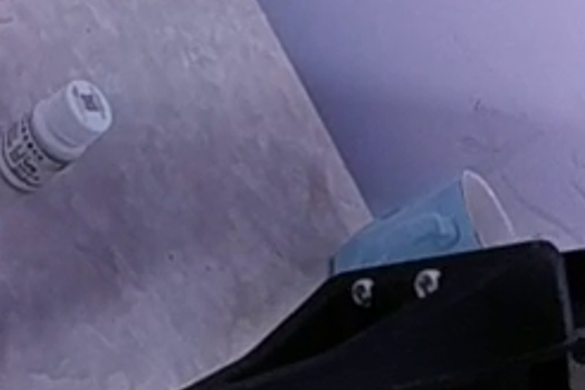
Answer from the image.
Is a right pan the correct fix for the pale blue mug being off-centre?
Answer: yes
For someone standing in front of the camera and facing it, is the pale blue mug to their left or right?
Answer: left
